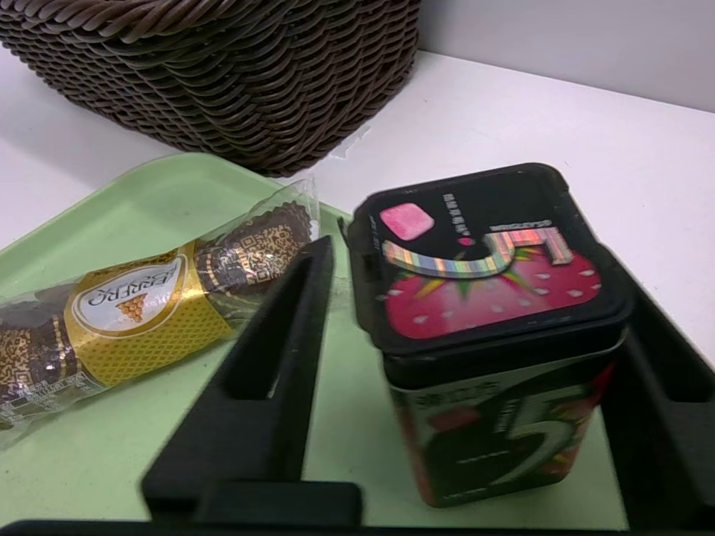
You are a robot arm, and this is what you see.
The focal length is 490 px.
What's the distance to the surface at (51,35) from the camera position, in millimeters?
=> 238 mm.
When you look at this photo, can you tell me which of the two, the surface at (115,305) or the surface at (672,33), is positioned farther away from the camera that took it?
=> The surface at (672,33).
In terms of distance from the camera, by what margin does the surface at (377,36) exceed the surface at (164,408), in millimeters?
=> 73 mm.
Depth to the green tray seen at (111,202), please. (in millimeters)
=> 253 mm.
depth from camera for the surface at (406,37)
(in millimeters)
=> 273 mm.
Need depth of the surface at (202,216) from the camera. (in millimeters)
=> 241 mm.
